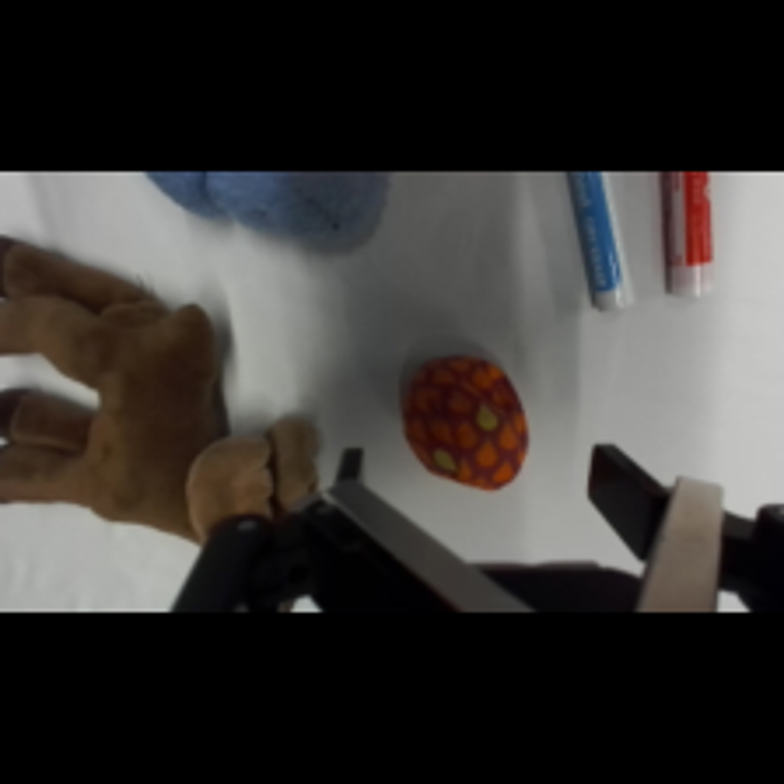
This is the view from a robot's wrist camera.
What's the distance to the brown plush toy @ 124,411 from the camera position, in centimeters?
18.9cm
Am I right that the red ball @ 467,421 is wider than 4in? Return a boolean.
False
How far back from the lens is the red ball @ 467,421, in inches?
7.8in
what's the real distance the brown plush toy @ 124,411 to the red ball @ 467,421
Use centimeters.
15.5cm
